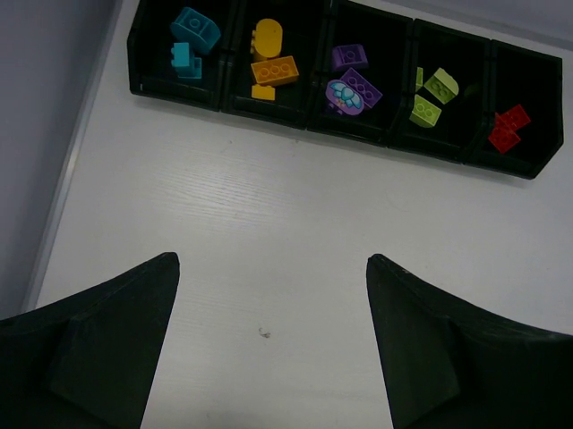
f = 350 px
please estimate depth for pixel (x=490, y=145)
Approx. 534 mm
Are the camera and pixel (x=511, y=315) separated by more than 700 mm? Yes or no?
No
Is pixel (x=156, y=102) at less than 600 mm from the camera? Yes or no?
Yes
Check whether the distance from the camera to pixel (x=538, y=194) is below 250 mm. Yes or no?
No
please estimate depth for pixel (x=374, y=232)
Approx. 506 mm
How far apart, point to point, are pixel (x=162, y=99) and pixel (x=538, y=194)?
Approx. 596 mm
